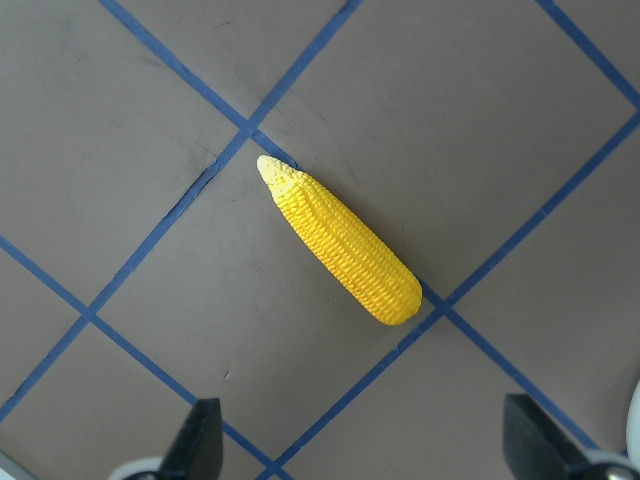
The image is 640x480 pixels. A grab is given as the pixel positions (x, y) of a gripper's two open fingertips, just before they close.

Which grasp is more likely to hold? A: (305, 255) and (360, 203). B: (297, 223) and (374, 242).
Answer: A

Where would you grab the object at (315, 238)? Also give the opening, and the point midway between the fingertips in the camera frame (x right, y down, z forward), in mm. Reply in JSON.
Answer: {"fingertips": [[307, 259], [365, 205]], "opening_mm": 69, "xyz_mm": [10, -5, 402]}

